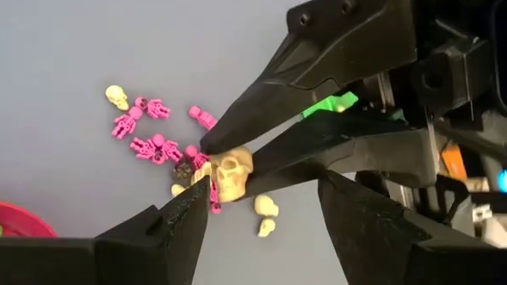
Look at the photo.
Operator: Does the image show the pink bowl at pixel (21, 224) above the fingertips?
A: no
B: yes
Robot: A: no
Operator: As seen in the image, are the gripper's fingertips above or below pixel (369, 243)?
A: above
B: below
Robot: A: above
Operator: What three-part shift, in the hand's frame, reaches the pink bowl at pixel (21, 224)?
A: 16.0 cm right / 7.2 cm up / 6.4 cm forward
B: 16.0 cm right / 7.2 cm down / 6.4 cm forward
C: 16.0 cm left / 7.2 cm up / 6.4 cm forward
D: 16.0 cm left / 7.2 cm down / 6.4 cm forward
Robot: D: 16.0 cm left / 7.2 cm down / 6.4 cm forward
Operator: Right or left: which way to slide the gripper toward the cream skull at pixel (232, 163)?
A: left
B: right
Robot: A: left
